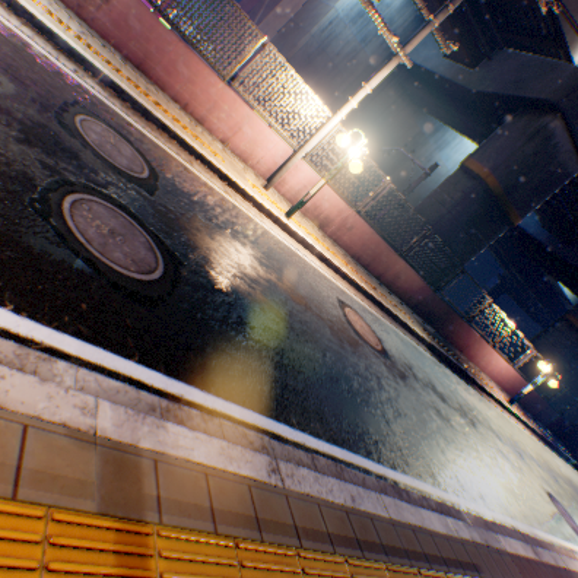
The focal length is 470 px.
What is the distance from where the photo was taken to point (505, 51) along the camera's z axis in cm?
1655

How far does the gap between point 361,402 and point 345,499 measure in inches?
101

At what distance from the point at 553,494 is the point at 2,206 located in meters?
14.9

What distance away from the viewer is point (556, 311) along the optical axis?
61.6 m

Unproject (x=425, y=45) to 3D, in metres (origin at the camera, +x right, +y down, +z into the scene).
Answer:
(6.16, -11.00, 19.94)

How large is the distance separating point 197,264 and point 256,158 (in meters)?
6.21

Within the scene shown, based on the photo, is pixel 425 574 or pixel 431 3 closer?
pixel 425 574

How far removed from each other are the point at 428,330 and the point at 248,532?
14.0 m

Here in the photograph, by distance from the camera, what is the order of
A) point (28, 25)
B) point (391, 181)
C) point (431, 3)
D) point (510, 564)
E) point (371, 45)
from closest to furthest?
1. point (510, 564)
2. point (28, 25)
3. point (431, 3)
4. point (371, 45)
5. point (391, 181)

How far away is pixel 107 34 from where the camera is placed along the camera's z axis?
27.2ft

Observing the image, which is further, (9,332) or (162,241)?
(162,241)

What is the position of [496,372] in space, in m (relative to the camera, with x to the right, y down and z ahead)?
(9.07, 3.56, 20.46)

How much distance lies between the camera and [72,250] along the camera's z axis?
11.7 feet

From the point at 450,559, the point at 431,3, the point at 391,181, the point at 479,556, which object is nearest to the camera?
the point at 450,559

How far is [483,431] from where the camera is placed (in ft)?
38.3

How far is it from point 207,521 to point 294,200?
9.93 meters

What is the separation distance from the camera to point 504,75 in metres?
16.1

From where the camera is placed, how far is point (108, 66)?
7.41 m

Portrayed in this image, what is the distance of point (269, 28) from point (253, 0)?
5.82 m

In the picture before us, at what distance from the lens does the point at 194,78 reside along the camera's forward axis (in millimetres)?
9201

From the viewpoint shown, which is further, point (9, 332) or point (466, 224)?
point (466, 224)

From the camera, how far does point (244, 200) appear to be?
29.8 feet

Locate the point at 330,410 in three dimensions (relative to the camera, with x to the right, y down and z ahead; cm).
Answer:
(46, 130, 523)
